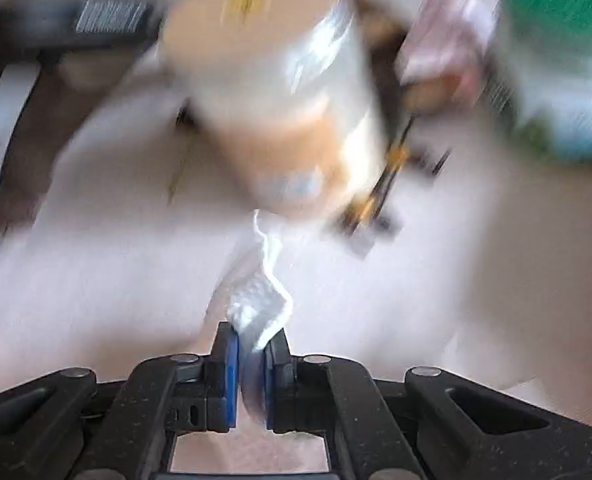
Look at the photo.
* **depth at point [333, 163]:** 8.0 inches
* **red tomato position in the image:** not in this picture
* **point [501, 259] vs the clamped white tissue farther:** point [501, 259]
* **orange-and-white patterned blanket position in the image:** orange-and-white patterned blanket not visible
